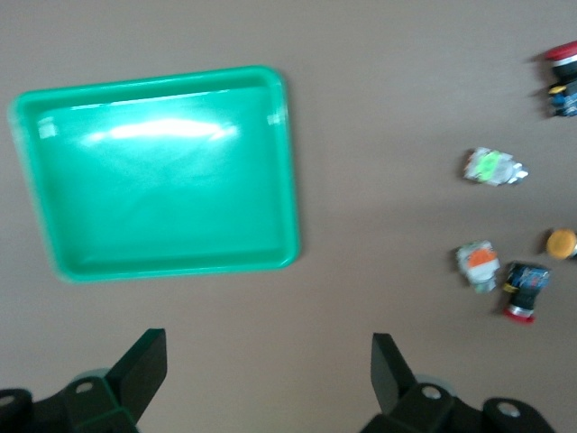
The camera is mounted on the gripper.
Query: The green tray seen at column 158, row 171 — how far ahead of the fingertips along the approach axis?
1) 43cm 2) 22cm 3) 30cm
Result: 3
Query: The green-faced button seen at column 494, row 168 — how far ahead of the fingertips along the approach axis?
1) 55cm 2) 116cm 3) 26cm 4) 243cm
Result: 3
Query: How much lateral travel brings the tool tip in line with the green-faced button seen at column 494, row 168?
1) 25cm left 2) 25cm right
Result: 2
